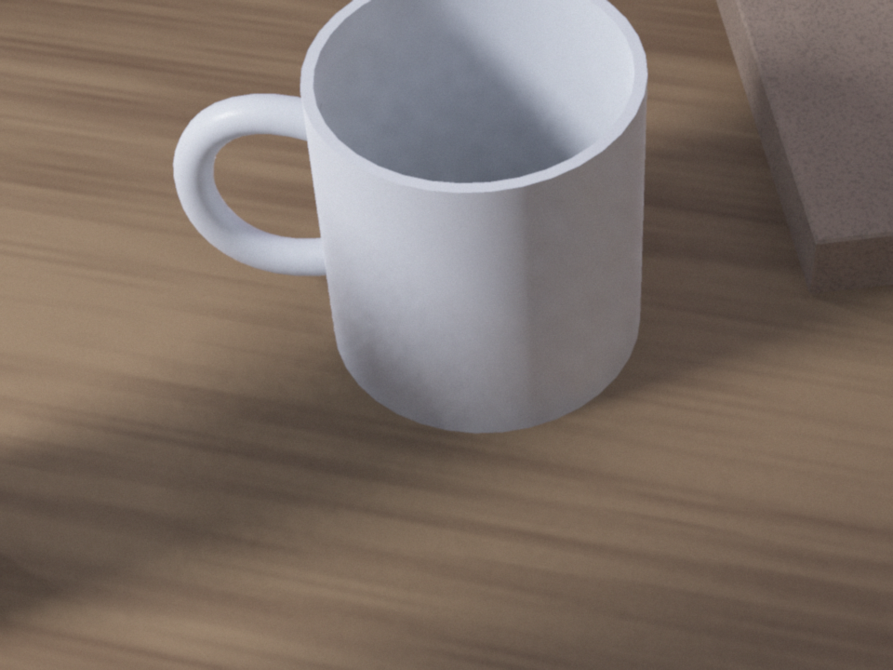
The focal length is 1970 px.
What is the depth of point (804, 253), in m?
0.528
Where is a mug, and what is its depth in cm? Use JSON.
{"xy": [449, 259], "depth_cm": 45.6}
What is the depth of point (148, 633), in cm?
46.7
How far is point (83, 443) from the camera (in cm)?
50.7
